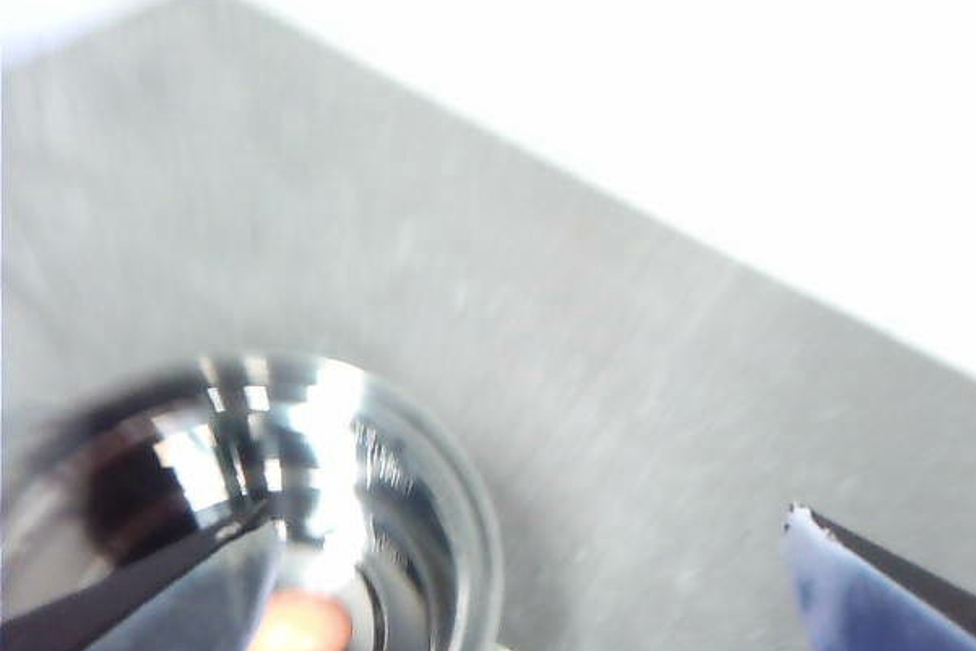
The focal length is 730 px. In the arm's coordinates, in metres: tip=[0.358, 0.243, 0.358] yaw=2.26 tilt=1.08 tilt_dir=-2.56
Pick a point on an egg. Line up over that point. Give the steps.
Egg: pixel (296, 640)
Where the gripper would land: below the image
Error right in the image ≈ -0.066 m
Error up in the image ≈ 0.083 m
Image right, in the arm's axes = (cos(yaw), sin(yaw)) = (cos(2.26), sin(2.26)) = (-0.636, 0.772)
Image up, in the arm's axes = (-sin(yaw), cos(yaw)) = (-0.772, -0.636)
Move = error right × image right + error up × image up = -0.066 × (-0.636, 0.772) + 0.083 × (-0.772, -0.636) = (-0.022, -0.104) m
New position = tip + move = (0.358, 0.243) + (-0.022, -0.104) = (0.336, 0.139) m
Length of the move = √((-0.022)² + (-0.104)²) = 0.106 m
Lined up before moving (within 0.02 m)? 0.106 ≥ 0.02, so no
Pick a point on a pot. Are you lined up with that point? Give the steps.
Pot: pixel (439, 528)
Where the gripper would land: below the image
Error right in the image ≈ -0.001 m
Error up in the image ≈ 0.116 m
Image right, in the arm's axes = (cos(yaw), sin(yaw)) = (cos(2.26), sin(2.26)) = (-0.636, 0.772)
Image up, in the arm's axes = (-sin(yaw), cos(yaw)) = (-0.772, -0.636)
Move = error right × image right + error up × image up = -0.001 × (-0.636, 0.772) + 0.116 × (-0.772, -0.636) = (-0.089, -0.075) m
New position = tip + move = (0.358, 0.243) + (-0.089, -0.075) = (0.269, 0.168) m
Length of the move = √((-0.089)² + (-0.075)²) = 0.116 m
Lined up (within 0.02 m)? 0.116 ≥ 0.02, so no
